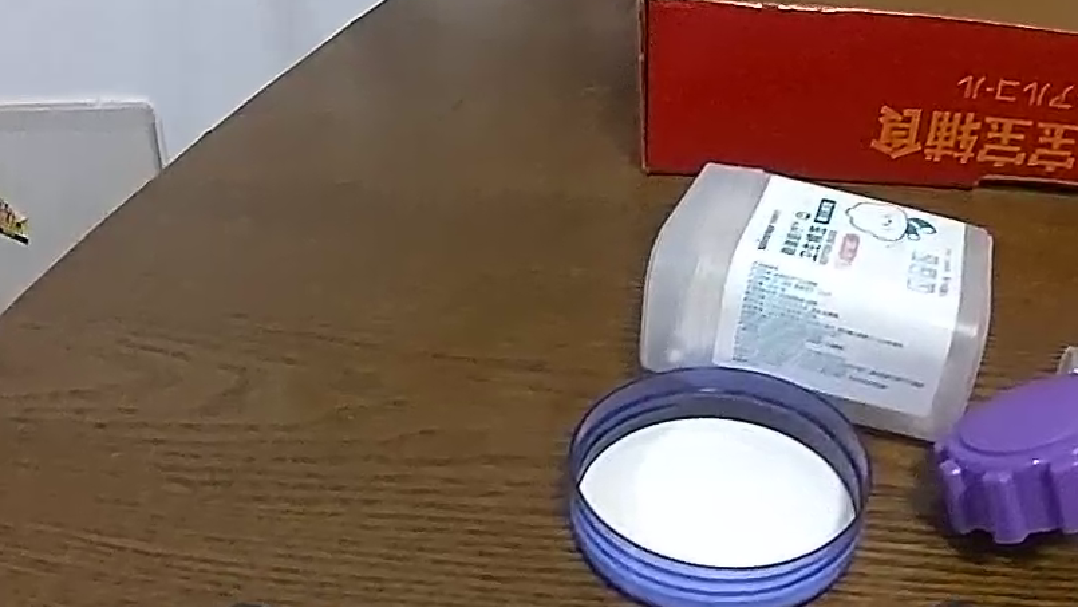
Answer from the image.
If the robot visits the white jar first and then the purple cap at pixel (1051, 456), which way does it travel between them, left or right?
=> right
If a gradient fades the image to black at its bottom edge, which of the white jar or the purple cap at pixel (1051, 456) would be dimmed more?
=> the purple cap
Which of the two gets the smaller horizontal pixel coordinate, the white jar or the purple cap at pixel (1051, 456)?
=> the white jar
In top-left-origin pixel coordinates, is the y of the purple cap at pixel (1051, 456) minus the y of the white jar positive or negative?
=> positive
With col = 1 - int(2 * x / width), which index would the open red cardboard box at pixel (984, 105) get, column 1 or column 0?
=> column 0
